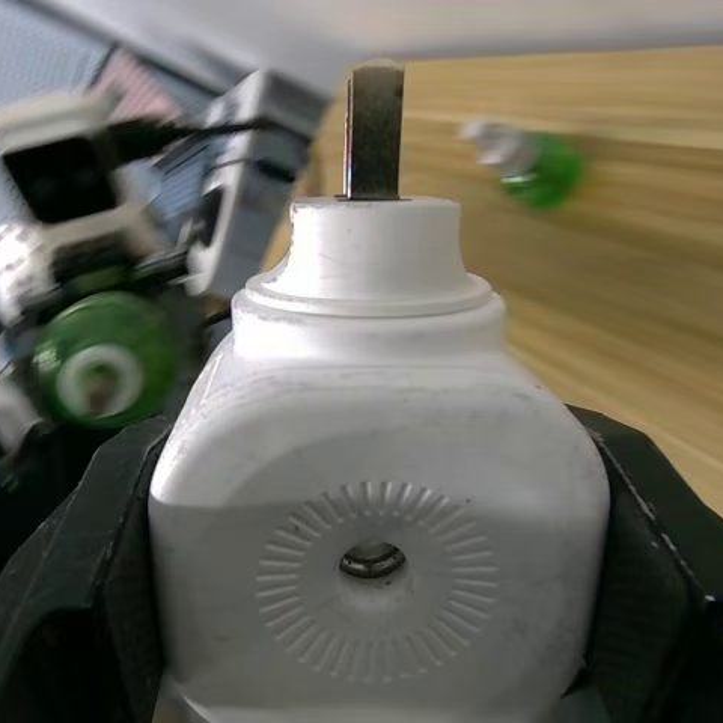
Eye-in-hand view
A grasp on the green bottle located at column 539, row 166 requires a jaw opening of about 4 centimeters.
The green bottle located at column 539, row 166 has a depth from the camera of 35 centimeters.
